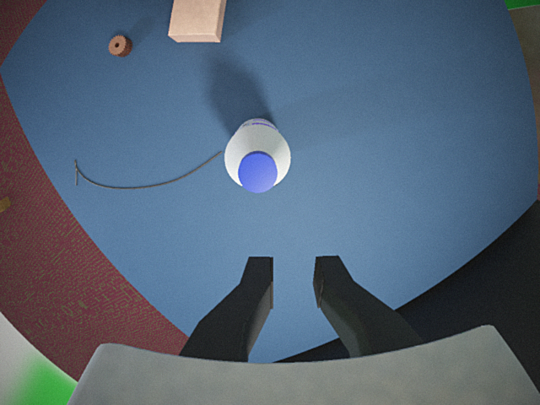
[request] Which of the two, the gear or the block, is closer to the fingers of the gripper?
A) the block B) the gear
[reply] A
[request] Would you need to slide right to line up with the bottle?
A) Yes B) No
[reply] B
[request] What's the along-axis gap between the gripper tips and the bottle?
A) 8.8 centimetres B) 4.2 centimetres
[reply] A
